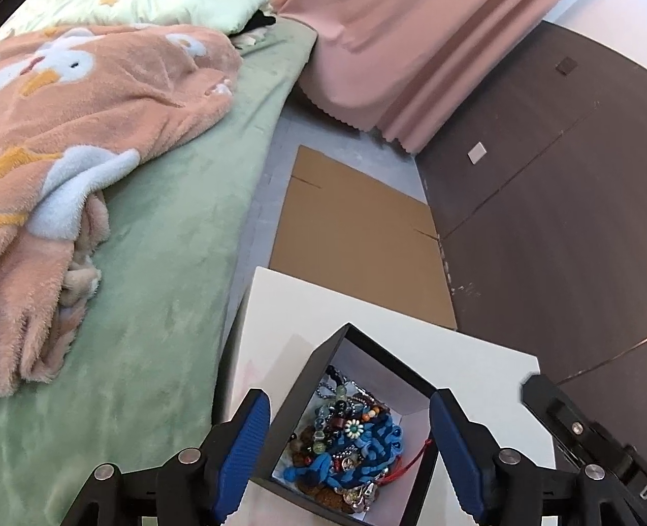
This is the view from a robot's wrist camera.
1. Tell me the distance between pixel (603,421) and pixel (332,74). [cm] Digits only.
153.1
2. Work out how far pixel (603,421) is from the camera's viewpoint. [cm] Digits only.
43.0
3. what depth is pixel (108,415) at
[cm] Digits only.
14.9
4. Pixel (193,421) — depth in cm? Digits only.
17.9
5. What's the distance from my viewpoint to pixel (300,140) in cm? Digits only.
127.0
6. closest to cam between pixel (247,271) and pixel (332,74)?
pixel (247,271)
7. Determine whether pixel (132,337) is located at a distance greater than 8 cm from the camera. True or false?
True.
